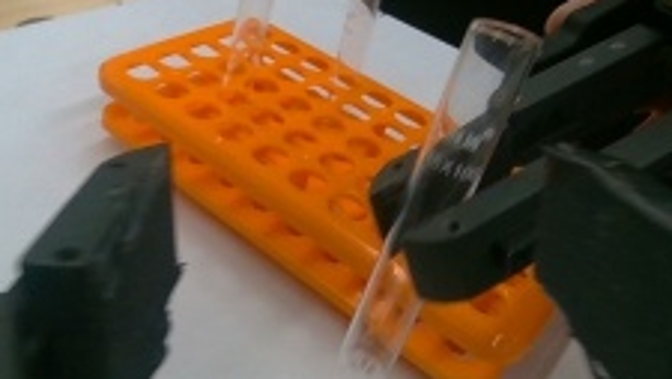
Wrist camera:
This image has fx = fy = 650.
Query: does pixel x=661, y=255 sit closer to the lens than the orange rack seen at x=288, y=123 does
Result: Yep
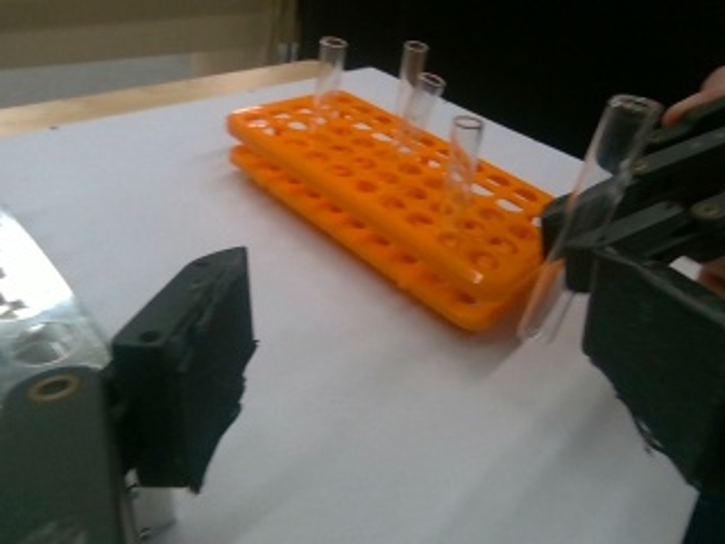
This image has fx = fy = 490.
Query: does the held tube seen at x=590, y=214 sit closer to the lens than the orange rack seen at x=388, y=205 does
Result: Yep
